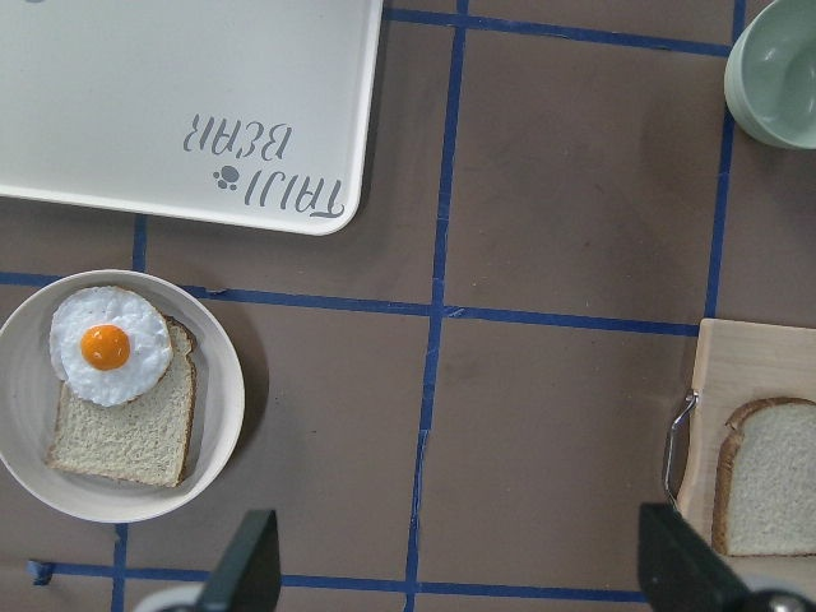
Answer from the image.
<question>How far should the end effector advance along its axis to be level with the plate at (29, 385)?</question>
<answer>Close to 303mm.</answer>
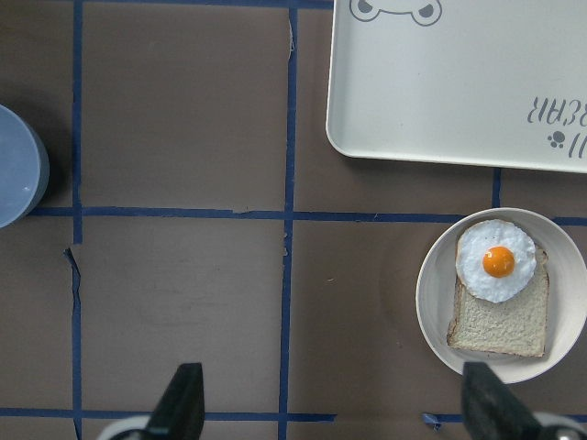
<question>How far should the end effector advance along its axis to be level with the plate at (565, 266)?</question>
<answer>Close to 319mm.</answer>
